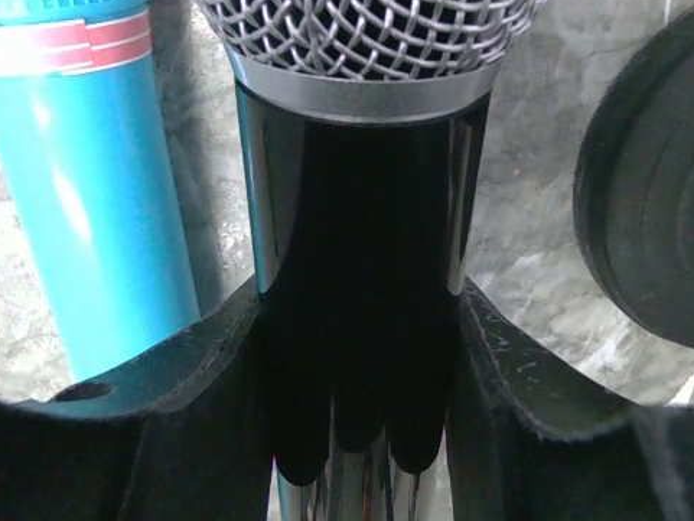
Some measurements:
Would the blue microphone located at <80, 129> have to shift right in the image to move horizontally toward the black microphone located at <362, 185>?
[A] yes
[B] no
[A] yes
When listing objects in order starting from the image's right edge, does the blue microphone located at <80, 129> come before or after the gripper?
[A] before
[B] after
[B] after
